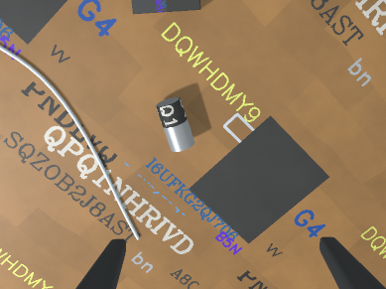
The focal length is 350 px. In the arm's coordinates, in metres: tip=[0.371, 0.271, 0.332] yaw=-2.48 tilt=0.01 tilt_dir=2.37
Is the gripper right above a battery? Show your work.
Battery: pixel (175, 124)
Where the gripper would land: (202, 82)
Offset right in the picture ~ -0.027 m
Offset up in the picture ~ -0.036 m
Picture right, in the arm's axes = (cos(yaw), sin(yaw)) = (cos(-2.48), sin(-2.48)) = (-0.789, -0.614)
Picture up, in the arm's axes = (-sin(yaw), cos(yaw)) = (0.614, -0.789)
Move = offset right * picture right + offset up * picture up = -0.027 * (-0.789, -0.614) + (-0.036) * (0.614, -0.789) = (-0.001, 0.045) m
Goal = tip + move = (0.371, 0.271) + (-0.001, 0.045) = (0.370, 0.316) m
Length of the move = sqrt((-0.001)**2 + 0.045**2) = 0.045 m
Lined up (within 0.02 m)? 0.045 >= 0.02, so no
